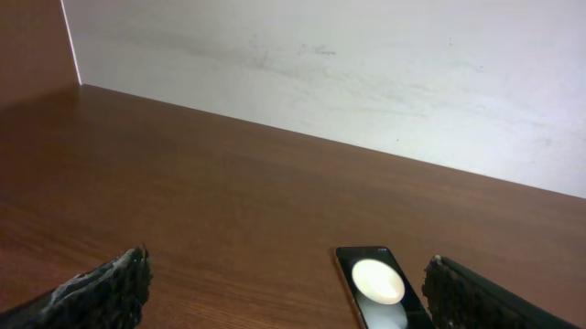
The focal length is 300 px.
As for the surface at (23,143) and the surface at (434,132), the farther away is the surface at (434,132).
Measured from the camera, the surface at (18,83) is 0.521 m away.
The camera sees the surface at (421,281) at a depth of 0.332 m.
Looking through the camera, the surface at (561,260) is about 0.409 m away.
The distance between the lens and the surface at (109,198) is 0.358 m.
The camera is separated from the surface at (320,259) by 0.336 m.
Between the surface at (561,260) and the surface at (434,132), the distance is 0.280 m.
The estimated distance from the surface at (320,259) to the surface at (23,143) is 0.453 m.
